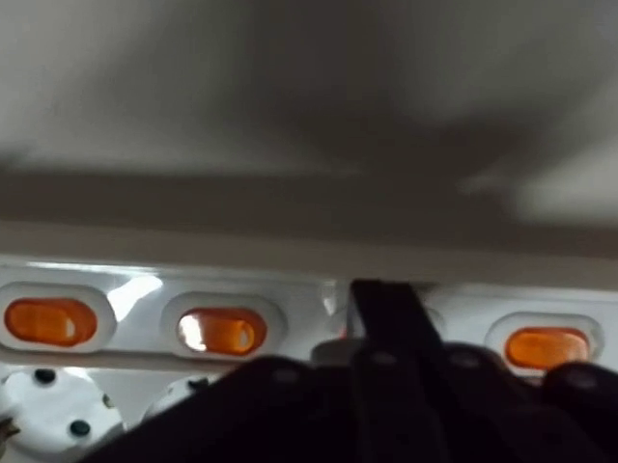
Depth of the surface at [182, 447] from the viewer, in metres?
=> 0.099 m
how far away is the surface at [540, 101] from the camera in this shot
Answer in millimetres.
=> 204 mm
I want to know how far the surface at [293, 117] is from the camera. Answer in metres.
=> 0.197 m
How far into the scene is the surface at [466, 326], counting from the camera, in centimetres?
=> 18.4 cm
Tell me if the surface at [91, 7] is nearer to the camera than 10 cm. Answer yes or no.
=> no
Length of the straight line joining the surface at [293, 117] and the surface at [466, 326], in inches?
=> 2.9 in
